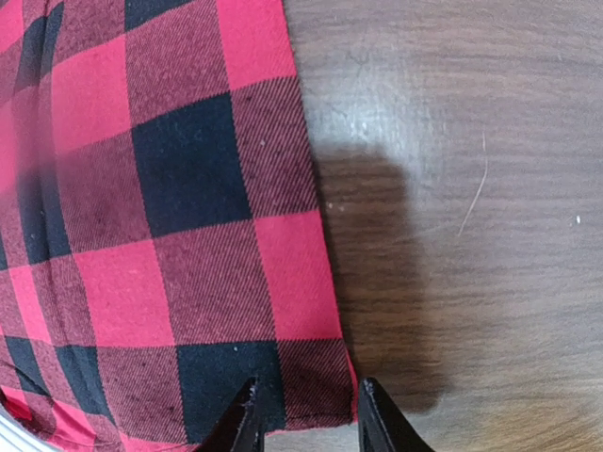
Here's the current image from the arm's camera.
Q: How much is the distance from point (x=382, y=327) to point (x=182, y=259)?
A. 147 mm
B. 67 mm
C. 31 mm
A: B.
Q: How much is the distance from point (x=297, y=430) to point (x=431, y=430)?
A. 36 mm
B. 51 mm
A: B.
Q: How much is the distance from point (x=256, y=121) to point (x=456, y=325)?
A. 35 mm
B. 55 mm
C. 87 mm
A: C.
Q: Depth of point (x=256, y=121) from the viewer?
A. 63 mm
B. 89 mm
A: B.
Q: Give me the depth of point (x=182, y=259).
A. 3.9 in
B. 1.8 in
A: A.
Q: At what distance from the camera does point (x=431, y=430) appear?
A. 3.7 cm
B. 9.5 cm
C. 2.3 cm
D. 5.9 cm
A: B.
